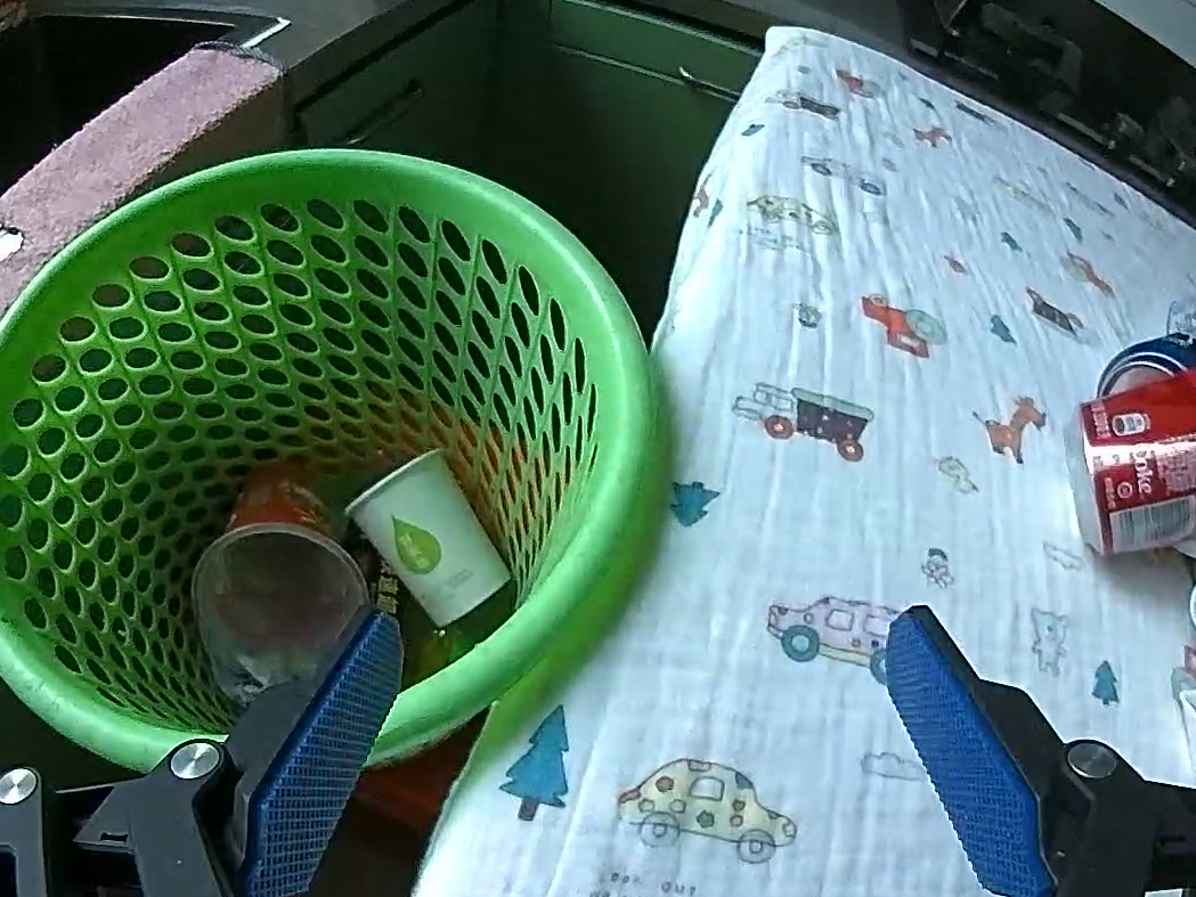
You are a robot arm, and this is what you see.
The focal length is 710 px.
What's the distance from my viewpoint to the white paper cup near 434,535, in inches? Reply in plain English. Close to 14.0 in.
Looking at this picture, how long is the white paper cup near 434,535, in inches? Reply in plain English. 3.5 in.
